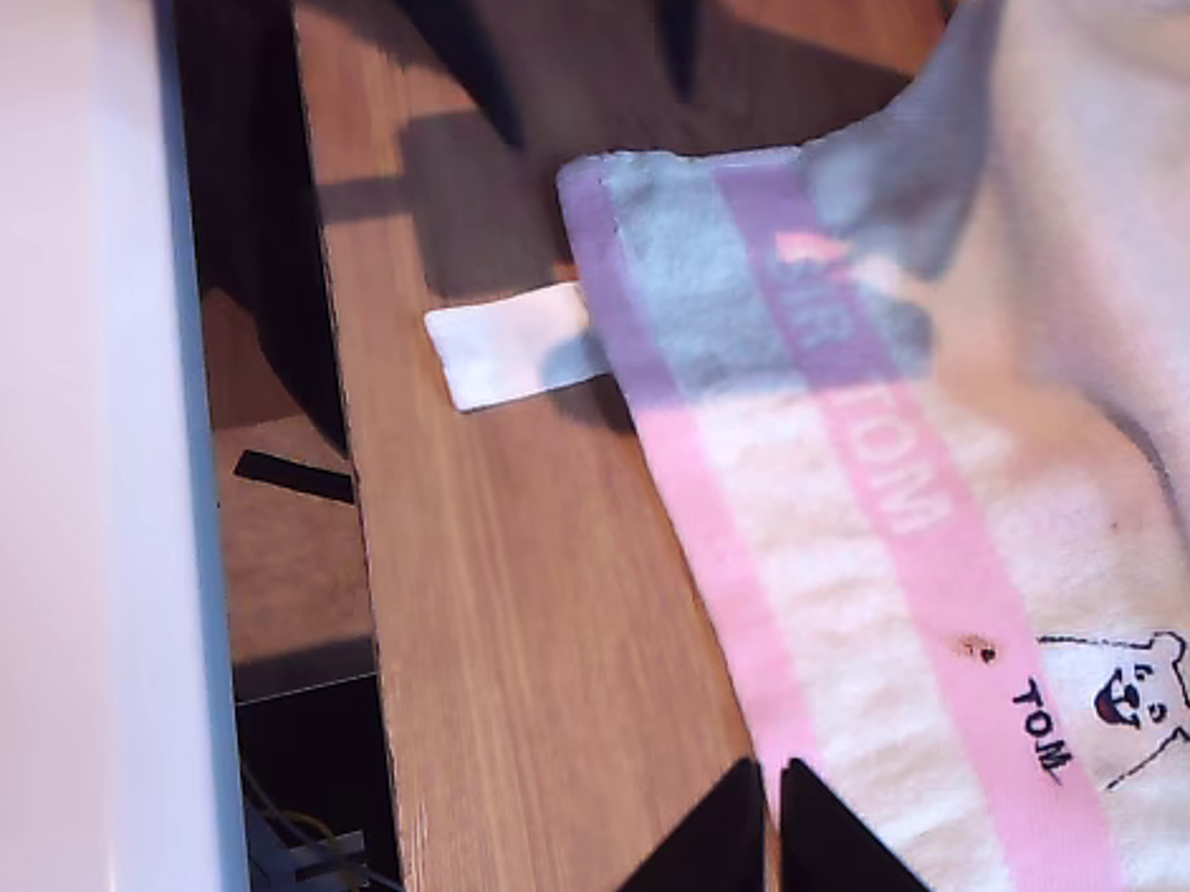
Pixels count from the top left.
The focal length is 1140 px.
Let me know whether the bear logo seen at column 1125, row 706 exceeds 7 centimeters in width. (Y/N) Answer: N
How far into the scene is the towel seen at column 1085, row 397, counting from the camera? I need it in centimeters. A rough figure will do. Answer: The depth is 27 centimeters.
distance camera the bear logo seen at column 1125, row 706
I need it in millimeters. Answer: Roughly 244 millimeters.
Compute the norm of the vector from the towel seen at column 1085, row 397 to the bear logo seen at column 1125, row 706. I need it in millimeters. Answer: Close to 73 millimeters.
